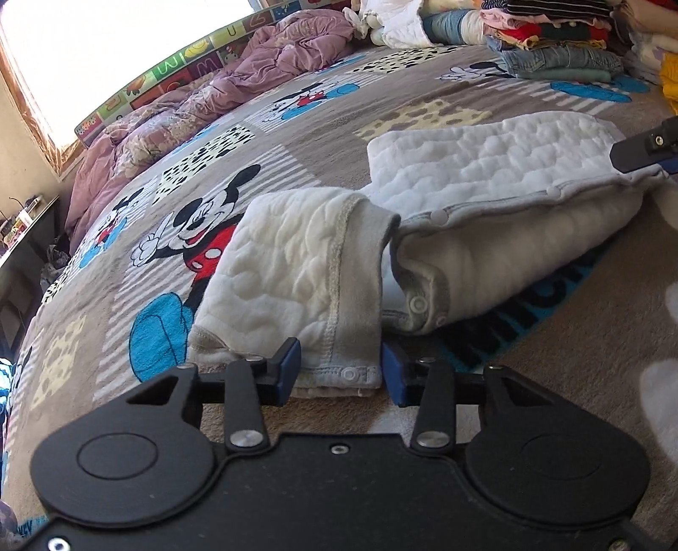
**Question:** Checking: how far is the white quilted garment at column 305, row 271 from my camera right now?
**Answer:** 172 millimeters

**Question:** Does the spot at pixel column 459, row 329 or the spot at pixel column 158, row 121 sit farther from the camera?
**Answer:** The spot at pixel column 158, row 121

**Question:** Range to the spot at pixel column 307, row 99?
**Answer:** 683 millimeters

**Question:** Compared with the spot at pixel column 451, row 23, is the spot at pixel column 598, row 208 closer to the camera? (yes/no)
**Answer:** Yes

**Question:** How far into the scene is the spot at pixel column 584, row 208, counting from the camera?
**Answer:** 140 millimeters

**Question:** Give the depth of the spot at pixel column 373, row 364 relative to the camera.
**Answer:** 144 millimeters

